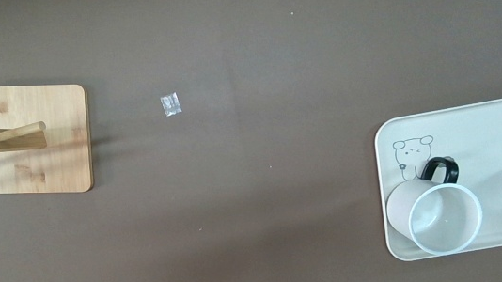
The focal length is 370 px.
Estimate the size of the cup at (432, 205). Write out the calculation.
True span ~ 11.4 cm
Edge pixels: (411, 179), (466, 246)
Apparent span = sqrt((466 - 411)**2 + (246 - 179)**2) = 87 px
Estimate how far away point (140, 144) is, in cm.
54.7
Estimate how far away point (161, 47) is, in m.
0.53
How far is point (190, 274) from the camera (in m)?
0.58
